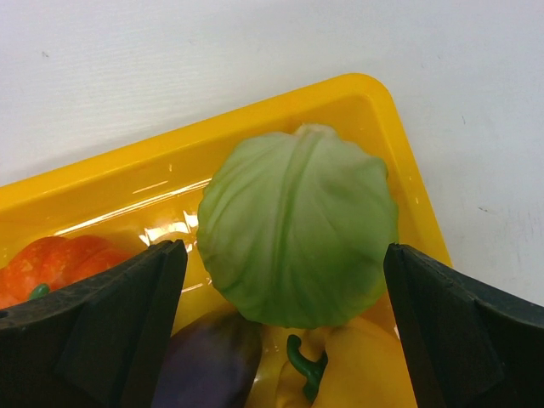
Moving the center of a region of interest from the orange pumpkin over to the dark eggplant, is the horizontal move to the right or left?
right
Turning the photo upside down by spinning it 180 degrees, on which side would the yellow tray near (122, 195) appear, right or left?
right
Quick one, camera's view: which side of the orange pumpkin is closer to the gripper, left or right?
right
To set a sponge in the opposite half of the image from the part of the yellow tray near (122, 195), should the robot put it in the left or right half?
right
